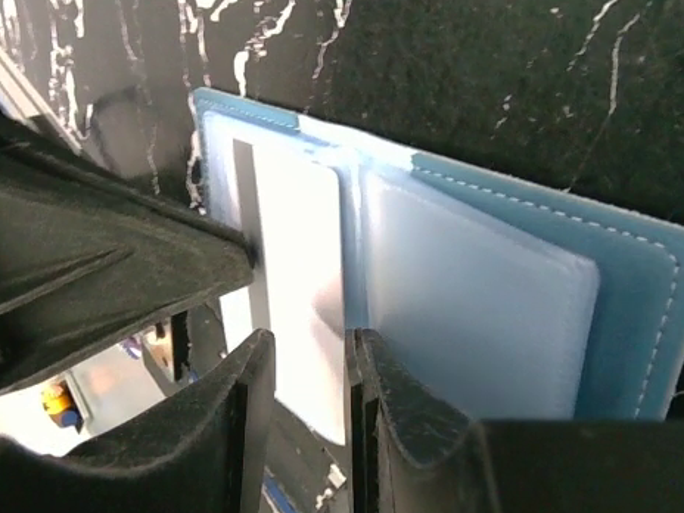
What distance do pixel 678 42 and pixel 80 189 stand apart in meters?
0.134

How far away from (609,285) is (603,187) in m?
0.017

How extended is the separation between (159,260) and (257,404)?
6.7 centimetres

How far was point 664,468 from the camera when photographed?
3.3cm

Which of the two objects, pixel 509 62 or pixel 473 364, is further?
pixel 473 364

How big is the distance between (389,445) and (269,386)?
6.7 cm

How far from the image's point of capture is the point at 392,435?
0.077 m

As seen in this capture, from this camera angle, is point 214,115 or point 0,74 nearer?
point 214,115

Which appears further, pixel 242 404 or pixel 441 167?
pixel 441 167

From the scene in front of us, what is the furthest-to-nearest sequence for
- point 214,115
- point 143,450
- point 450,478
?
1. point 214,115
2. point 143,450
3. point 450,478

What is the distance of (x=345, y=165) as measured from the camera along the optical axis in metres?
0.139

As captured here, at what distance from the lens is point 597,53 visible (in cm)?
8.9

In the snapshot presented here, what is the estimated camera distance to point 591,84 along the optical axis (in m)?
0.091

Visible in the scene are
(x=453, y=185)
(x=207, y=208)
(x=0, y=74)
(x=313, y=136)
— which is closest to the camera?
(x=453, y=185)

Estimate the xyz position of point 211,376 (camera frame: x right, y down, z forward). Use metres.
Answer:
(-0.023, 0.022, 0.104)

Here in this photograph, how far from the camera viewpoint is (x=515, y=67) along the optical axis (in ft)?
0.329

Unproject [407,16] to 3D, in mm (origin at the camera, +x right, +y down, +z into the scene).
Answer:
(13, -47, 115)

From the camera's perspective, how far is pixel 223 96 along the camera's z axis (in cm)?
17.8

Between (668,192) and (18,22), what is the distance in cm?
36.6

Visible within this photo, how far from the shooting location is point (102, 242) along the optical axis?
15.5cm

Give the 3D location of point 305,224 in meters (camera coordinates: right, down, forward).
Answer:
(-0.010, -0.008, 0.154)

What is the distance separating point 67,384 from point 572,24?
0.748 metres

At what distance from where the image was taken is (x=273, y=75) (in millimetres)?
157
